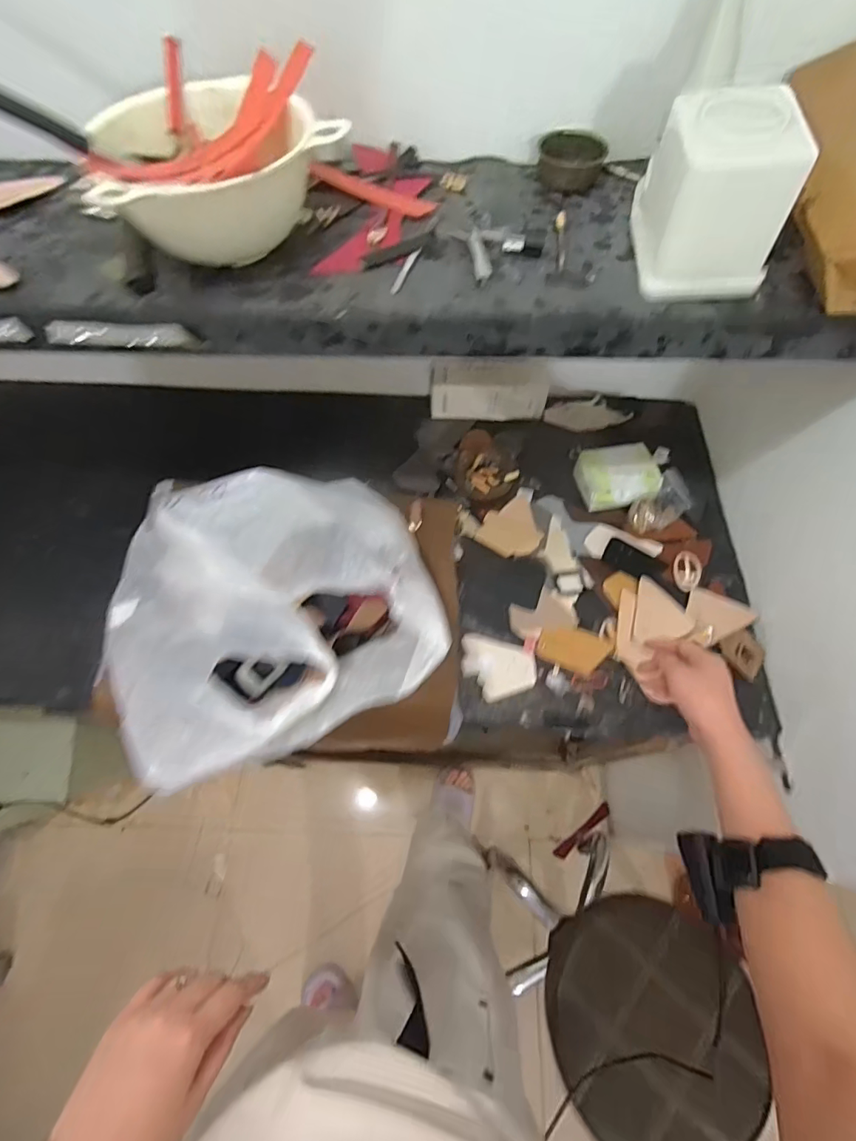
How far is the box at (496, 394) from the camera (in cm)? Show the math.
Opposite edges: (429, 389), (549, 392)
True span ≈ 22.0 cm
Span in pixels = √((549 - 429)² + (392 - 389)²) = 120 px
Focal length ≈ 490 px
Distance from the camera = focal length · true span / span in pixels = 490 · 22.0 / 120 = 89.8 cm
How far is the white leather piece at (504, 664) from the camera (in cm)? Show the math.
Opposite edges: (462, 668), (536, 668)
True span ≈ 11.1 cm
Span in pixels = 536 - 462 = 74 px
Distance from the camera = focal length · true span / span in pixels = 490 · 11.1 / 74 = 73.5 cm
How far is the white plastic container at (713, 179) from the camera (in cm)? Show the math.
Opposite edges: (766, 84), (669, 300)
True span ≈ 22.1 cm
Span in pixels = √((766 - 669)² + (300 - 84)²) = 237 px
Distance from the camera = focal length · true span / span in pixels = 490 · 22.1 / 237 = 45.7 cm
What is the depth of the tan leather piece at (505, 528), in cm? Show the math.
Opposite edges: (477, 541), (531, 506)
True span ≈ 10.9 cm
Span in pixels = √((531 - 477)² + (541 - 506)²) = 64 px
Distance from the camera = focal length · true span / span in pixels = 490 · 10.9 / 64 = 83.5 cm
